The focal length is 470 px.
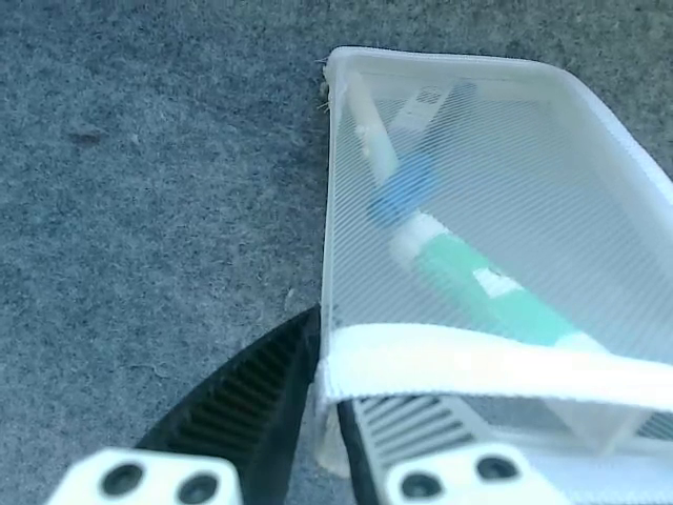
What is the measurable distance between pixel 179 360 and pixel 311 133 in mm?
150

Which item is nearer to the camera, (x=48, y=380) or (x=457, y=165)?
(x=457, y=165)

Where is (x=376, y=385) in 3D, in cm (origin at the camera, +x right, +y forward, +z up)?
(0.9, 9.5, -2.7)

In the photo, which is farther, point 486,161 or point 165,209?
point 165,209

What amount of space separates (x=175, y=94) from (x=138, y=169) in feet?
0.152

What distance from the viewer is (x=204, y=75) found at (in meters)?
0.259

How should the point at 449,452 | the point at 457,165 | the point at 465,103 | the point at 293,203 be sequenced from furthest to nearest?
the point at 293,203 > the point at 465,103 > the point at 457,165 > the point at 449,452

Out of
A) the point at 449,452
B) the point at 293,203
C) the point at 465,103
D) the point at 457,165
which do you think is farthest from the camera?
the point at 293,203

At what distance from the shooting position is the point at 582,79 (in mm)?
255

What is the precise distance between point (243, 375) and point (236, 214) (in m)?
0.173

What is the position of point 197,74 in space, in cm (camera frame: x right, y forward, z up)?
(-7.5, 25.9, 9.6)

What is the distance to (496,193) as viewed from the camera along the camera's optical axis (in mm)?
196

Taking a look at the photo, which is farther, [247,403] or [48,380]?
[48,380]

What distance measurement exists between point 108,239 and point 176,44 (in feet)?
0.371

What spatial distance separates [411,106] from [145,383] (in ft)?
0.697

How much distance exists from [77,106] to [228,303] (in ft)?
0.447

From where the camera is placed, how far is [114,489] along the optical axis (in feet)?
0.240

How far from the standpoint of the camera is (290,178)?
0.263 meters

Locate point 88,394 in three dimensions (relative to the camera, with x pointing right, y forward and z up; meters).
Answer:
(-0.143, 0.278, -0.083)

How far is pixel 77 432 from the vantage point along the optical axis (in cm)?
28.1

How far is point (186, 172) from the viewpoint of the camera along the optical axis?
264mm

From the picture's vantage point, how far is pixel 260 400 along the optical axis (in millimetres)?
97

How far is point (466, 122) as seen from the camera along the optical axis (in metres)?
0.222
